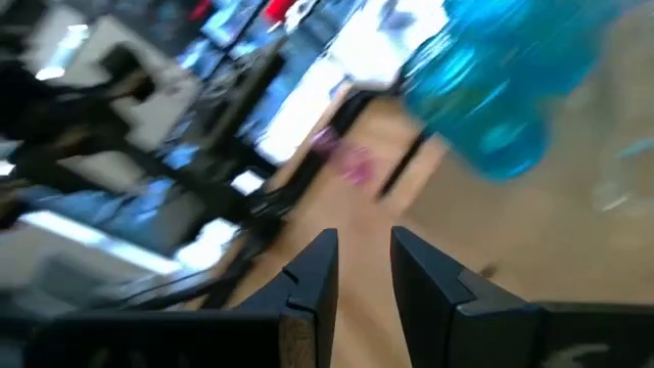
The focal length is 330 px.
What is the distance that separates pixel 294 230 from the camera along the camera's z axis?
2.188 ft

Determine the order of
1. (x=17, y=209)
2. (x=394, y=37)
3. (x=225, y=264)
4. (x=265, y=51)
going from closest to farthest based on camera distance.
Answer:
(x=17, y=209) < (x=225, y=264) < (x=265, y=51) < (x=394, y=37)

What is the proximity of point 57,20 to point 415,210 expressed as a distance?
333.6 cm

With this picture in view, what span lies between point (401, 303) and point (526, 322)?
5.2 centimetres

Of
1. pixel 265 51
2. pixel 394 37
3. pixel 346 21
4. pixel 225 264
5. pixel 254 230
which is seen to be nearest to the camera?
pixel 254 230

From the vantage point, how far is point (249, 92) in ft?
3.36

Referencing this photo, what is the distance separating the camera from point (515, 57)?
0.18 m

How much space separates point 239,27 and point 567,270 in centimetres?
358.8

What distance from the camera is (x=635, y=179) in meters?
0.17

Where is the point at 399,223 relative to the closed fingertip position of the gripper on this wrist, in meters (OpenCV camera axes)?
(0.083, 0.038, 0.366)

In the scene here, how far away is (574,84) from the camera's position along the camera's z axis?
216mm

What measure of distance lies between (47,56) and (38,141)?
127.09 inches

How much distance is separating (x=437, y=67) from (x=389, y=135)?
42.9cm

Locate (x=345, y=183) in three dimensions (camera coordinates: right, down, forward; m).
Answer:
(0.023, -0.001, 0.626)

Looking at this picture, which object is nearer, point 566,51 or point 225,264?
point 566,51

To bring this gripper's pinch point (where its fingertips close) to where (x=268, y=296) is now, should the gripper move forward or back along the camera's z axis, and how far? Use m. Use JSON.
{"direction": "back", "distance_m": 0.047}

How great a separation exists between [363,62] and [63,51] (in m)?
2.43

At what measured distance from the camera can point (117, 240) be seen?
120.99 inches

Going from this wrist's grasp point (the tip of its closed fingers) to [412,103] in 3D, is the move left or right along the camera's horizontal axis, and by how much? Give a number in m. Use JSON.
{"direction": "right", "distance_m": 0.037}

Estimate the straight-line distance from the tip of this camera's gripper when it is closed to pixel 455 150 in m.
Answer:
0.12

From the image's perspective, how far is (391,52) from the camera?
265.1 cm

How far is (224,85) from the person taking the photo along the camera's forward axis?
1150 mm

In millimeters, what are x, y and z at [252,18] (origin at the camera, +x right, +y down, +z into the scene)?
(-799, -1630, 3255)

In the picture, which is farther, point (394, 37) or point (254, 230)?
point (394, 37)

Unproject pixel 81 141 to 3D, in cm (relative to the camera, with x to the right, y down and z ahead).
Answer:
(-20.5, -3.4, 26.6)

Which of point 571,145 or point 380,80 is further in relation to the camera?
point 380,80

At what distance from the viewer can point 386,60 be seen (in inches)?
103.49
